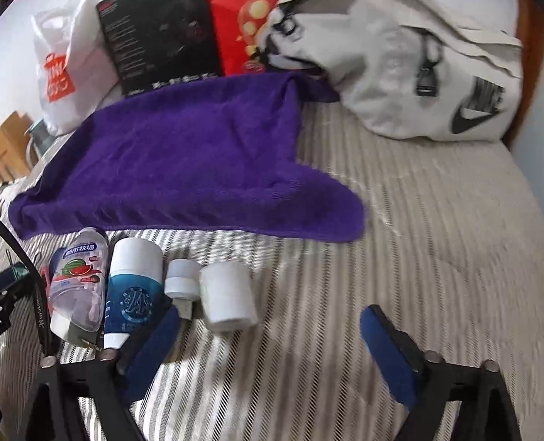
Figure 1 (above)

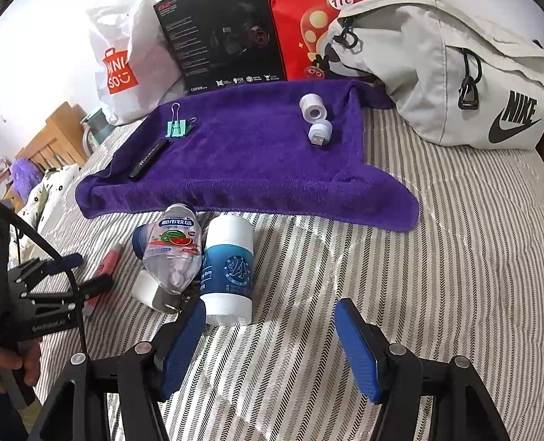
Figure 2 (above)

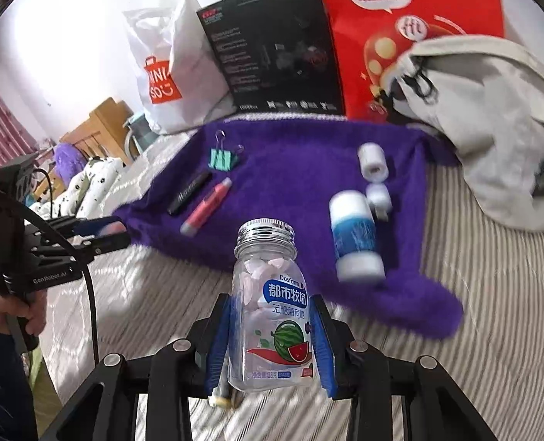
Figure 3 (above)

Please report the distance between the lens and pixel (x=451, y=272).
around 15.8 cm

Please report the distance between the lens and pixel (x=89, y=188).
around 97.4 cm

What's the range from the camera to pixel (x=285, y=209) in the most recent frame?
around 24.6 cm

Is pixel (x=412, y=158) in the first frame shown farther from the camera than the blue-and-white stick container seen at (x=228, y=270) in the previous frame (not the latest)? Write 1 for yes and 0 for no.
1

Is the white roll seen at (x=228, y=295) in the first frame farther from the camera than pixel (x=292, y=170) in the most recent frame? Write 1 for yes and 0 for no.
0

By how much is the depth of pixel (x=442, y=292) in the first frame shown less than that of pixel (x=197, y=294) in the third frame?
9.4 cm

